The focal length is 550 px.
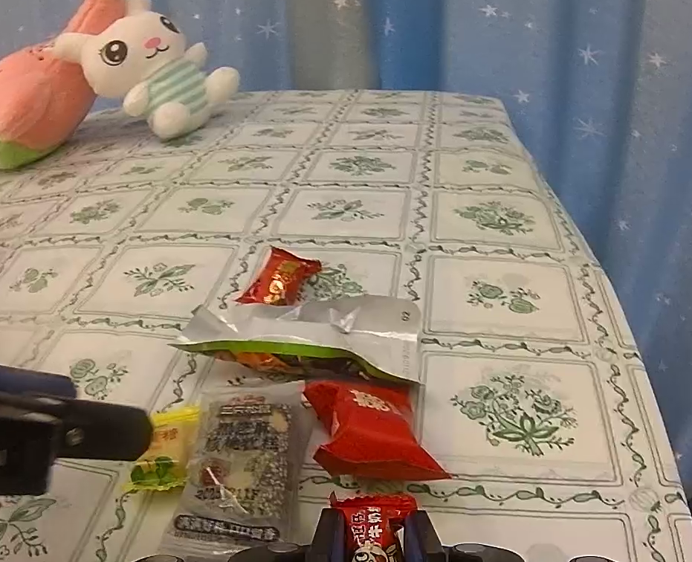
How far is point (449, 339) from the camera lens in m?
0.269

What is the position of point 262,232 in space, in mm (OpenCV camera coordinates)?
(-54, -33, 364)

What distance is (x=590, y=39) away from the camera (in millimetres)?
645

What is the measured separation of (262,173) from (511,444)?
12.41 inches

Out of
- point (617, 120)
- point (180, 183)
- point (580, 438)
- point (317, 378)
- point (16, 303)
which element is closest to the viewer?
point (580, 438)

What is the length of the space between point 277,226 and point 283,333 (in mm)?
141

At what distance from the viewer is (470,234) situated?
34.9 cm

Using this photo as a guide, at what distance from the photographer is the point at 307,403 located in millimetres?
212

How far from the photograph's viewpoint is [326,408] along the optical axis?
0.677ft

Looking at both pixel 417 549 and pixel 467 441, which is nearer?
pixel 417 549

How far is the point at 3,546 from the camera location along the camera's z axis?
6.82 inches

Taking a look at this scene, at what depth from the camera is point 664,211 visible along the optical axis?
0.687 m

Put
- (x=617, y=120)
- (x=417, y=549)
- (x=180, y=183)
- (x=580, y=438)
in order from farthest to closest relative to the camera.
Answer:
(x=617, y=120)
(x=180, y=183)
(x=580, y=438)
(x=417, y=549)

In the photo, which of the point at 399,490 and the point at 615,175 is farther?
the point at 615,175

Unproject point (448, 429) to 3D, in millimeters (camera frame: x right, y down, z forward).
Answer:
(42, 60, 219)

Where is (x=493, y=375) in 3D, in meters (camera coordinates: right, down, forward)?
(0.067, 0.042, 0.245)

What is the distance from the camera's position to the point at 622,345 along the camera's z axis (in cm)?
26.0

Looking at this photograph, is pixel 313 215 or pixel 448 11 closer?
pixel 313 215

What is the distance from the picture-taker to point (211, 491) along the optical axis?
0.175 m

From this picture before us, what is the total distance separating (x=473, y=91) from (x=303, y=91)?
0.226 m

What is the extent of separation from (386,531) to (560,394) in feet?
0.448

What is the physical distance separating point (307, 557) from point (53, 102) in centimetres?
58.3

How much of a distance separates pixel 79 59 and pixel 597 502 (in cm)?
60.3
